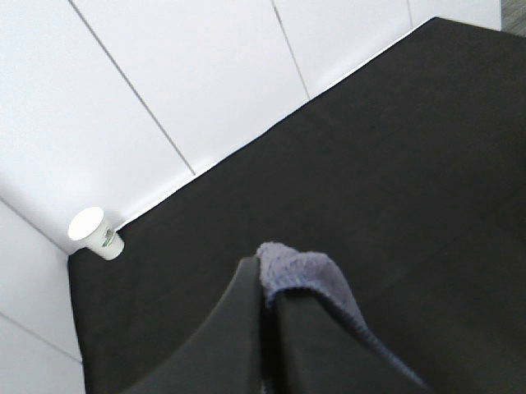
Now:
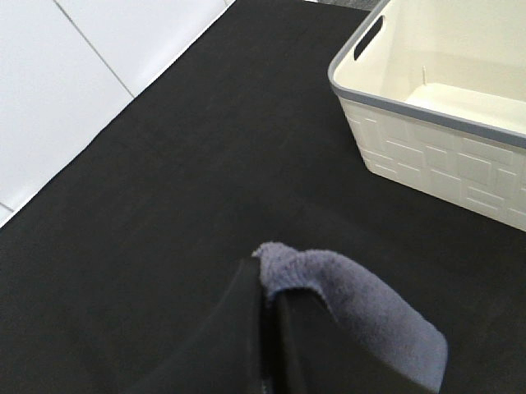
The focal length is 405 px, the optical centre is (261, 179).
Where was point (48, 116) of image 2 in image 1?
[241, 102]
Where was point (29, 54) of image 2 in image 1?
[243, 48]
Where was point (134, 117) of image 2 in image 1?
[308, 116]
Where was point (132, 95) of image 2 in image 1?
[309, 97]
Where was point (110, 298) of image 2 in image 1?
hidden
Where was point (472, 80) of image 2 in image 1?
out of view
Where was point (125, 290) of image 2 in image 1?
hidden
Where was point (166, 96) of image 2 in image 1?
[341, 102]
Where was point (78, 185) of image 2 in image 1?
[252, 164]
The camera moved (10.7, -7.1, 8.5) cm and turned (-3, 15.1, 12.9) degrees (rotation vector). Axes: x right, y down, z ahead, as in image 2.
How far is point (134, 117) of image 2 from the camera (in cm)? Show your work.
Match in image 1: (308, 116)
Lens distortion: small
Corrected for the turn = (308, 116) rotated by (3, -15.1, -12.9) degrees = (183, 97)
Disparity in x = 183 - 134 = 49 px
Pixels from centre = 183 - 261 = -78 px
Depth = (focal length * move right - pixels from centre * move ahead) / disparity = (405 * 10.7 - (-78) * 8.5) / 49 = (4333.5 - (-663)) / 49 = 4996.5 / 49 = 102.0 cm
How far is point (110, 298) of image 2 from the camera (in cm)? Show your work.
Match in image 1: hidden, so can't triangulate
Estimated depth: about 72.7 cm
